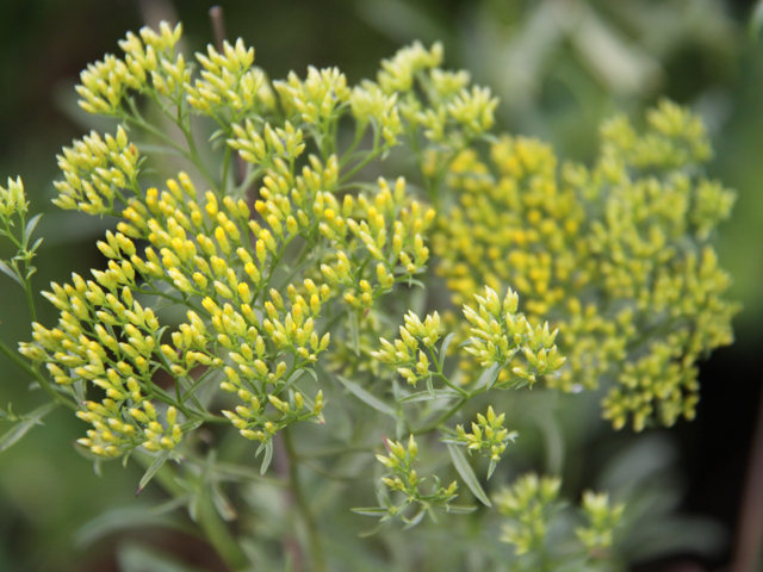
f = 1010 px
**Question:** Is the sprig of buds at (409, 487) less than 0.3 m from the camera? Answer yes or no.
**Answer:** Yes

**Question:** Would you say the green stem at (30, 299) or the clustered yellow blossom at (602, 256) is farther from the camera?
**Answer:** It's the clustered yellow blossom.

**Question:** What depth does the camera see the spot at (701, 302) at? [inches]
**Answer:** It's roughly 8.8 in from the lens.

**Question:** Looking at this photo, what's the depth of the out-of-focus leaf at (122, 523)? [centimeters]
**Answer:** I'd estimate 23.0 cm.

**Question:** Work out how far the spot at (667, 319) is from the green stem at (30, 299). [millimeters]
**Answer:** roughly 135 mm

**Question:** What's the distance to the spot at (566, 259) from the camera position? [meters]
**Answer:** The spot at (566, 259) sits about 0.229 m away.

